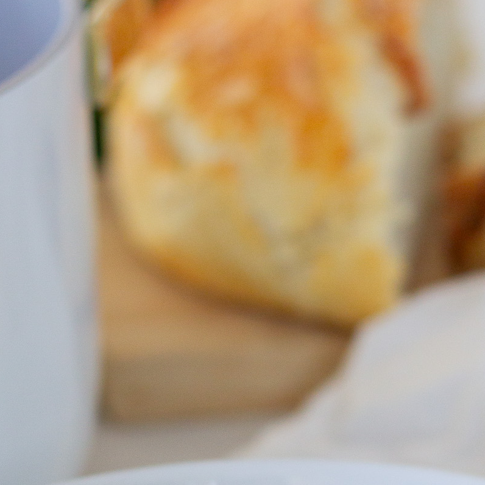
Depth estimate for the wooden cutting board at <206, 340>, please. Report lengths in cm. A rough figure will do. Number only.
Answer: 78
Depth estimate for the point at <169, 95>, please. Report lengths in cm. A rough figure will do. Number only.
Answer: 78
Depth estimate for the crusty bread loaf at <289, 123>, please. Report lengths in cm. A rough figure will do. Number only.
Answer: 76
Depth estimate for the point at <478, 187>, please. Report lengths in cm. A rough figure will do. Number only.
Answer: 82
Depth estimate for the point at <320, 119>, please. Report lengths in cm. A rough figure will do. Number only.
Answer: 76
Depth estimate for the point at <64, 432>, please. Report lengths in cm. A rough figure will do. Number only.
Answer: 60
